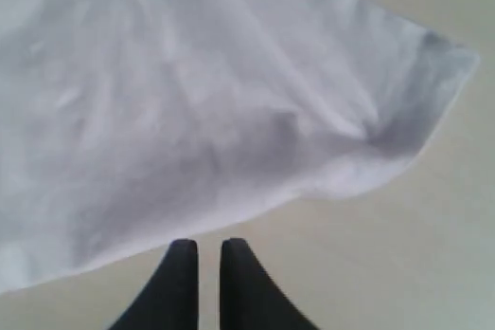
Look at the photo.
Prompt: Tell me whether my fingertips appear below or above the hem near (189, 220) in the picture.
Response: In the picture, the fingertips are below the hem near (189, 220).

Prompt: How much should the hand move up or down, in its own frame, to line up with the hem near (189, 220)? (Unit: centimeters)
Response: Move the gripper 4.2 centimeters down.

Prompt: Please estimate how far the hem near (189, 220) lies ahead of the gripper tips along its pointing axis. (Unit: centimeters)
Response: 10.1 centimeters along the approach axis.

